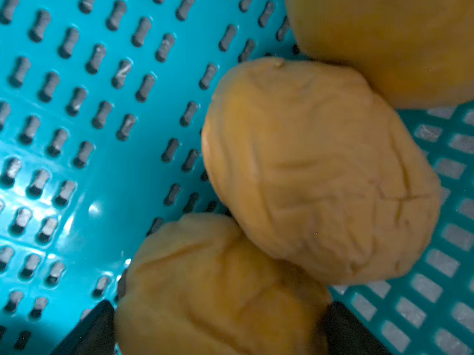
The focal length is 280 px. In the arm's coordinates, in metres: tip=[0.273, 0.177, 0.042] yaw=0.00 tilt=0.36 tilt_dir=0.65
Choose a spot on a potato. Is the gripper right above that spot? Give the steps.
Potato: pixel (219, 339)
Going straight down, the gripper lands at: (226, 313)
Gap right in the picture: about -0.007 m
Gap up in the picture: about 0.007 m (measured in the arm's xy plane; from this camera angle, the point appears below the landing spot)
Picture right, in the arm's axes = (cos(yaw), sin(yaw)) = (cos(0.00), sin(0.00)) = (1.000, 0.000)
Picture up, in the arm's axes = (-sin(yaw), cos(yaw)) = (0.000, 1.000)
Move = gap right * picture right + gap up * picture up = -0.007 * (1.000, 0.000) + 0.007 * (0.000, 1.000) = (-0.007, 0.007) m
Target = tip + move = (0.273, 0.177) + (-0.007, 0.007) = (0.266, 0.184) m
Length of the move = sqrt((-0.007)^2 + 0.007^2) = 0.010 m
Lined up (within 0.02 m)? 0.010 < 0.02, so yes
